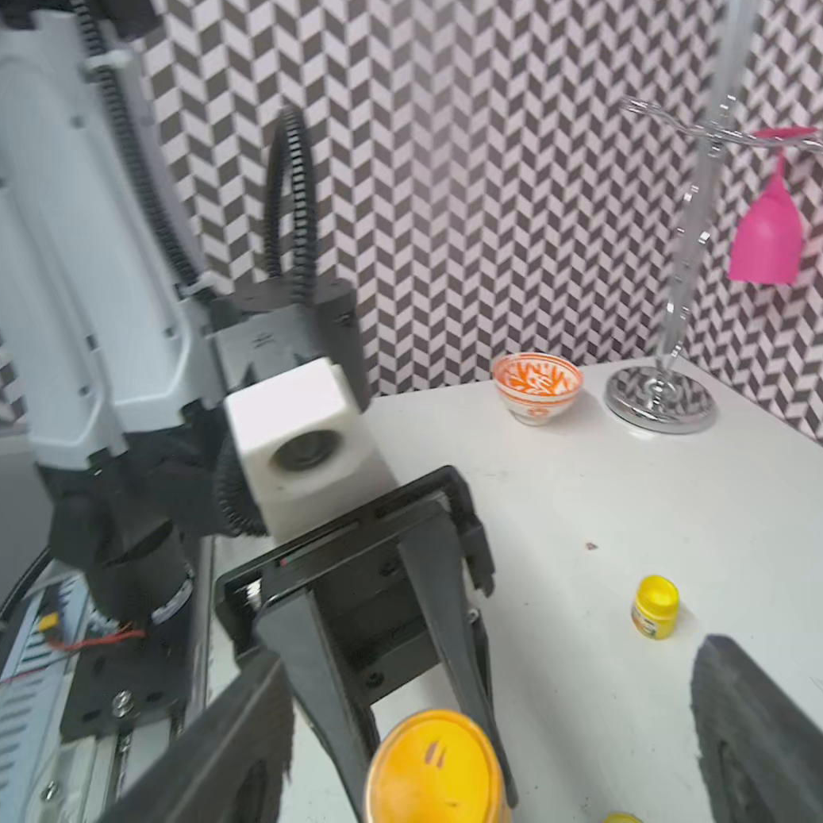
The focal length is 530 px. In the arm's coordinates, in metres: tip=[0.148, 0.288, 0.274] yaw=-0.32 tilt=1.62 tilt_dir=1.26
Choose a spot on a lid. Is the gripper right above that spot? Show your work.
Lid: pixel (433, 767)
Where the gripper would land: below the picture
Gap right in the picture: about -0.005 m
Gap up in the picture: about 0.014 m
Picture right, in the arm's axes = (cos(yaw), sin(yaw)) = (cos(-0.32), sin(-0.32)) = (0.949, -0.315)
Picture up, in the arm's axes = (-sin(yaw), cos(yaw)) = (0.315, 0.949)
Move = gap right * picture right + gap up * picture up = -0.005 * (0.949, -0.315) + 0.014 * (0.315, 0.949) = (0.000, 0.015) m
Target = tip + move = (0.148, 0.288) + (0.000, 0.015) = (0.148, 0.303) m
Length of the move = sqrt(0.000^2 + 0.015^2) = 0.015 m
Lined up (within 0.02 m)? 0.015 < 0.02, so yes
